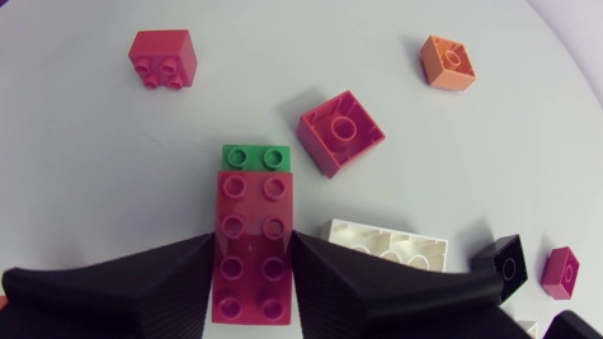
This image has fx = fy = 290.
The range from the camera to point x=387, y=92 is 7.0 inches.
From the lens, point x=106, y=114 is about 5.7 inches away.
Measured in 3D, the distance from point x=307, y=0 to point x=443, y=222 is 7.2 inches.
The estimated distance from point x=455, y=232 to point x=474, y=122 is 3.3 inches.
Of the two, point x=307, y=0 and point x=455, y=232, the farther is point x=307, y=0.
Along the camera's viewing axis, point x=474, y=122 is 7.2 inches out.
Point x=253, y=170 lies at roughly 5.0 inches from the camera.
